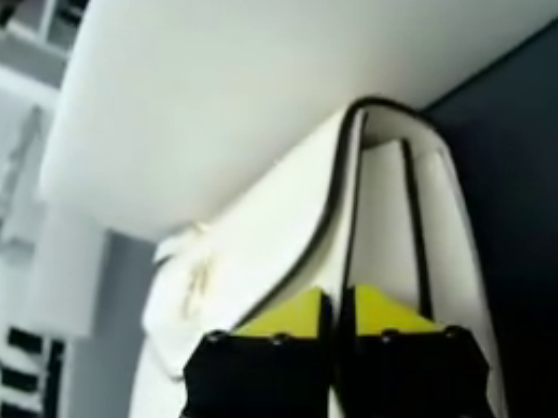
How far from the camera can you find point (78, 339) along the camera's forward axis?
0.999 meters

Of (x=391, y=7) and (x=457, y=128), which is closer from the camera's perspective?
(x=391, y=7)

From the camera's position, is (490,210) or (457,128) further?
(457,128)

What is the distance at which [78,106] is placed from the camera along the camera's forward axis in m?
0.214

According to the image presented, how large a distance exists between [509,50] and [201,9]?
0.392 ft

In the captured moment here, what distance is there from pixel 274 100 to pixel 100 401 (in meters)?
0.639

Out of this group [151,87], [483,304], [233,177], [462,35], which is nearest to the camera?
[483,304]

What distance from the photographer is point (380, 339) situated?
90 mm

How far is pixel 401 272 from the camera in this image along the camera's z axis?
138 millimetres

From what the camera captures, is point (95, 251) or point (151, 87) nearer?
point (151, 87)

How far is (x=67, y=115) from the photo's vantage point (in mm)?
223

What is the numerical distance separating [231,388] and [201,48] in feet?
0.438

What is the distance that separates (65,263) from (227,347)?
0.873 meters

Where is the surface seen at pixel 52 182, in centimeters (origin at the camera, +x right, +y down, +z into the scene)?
(-15.8, -1.2, 29.3)

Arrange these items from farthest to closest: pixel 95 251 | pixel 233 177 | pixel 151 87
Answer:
pixel 95 251, pixel 233 177, pixel 151 87

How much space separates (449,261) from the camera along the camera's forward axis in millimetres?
138

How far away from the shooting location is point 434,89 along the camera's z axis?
177mm

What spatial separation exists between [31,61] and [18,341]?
2353 millimetres

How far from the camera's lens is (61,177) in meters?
0.284

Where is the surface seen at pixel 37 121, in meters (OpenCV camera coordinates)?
(-1.539, -0.472, 2.582)

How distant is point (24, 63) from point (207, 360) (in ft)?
13.208

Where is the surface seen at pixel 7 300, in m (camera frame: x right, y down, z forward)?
(-1.824, 0.700, 2.674)

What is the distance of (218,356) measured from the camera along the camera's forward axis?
0.285 feet
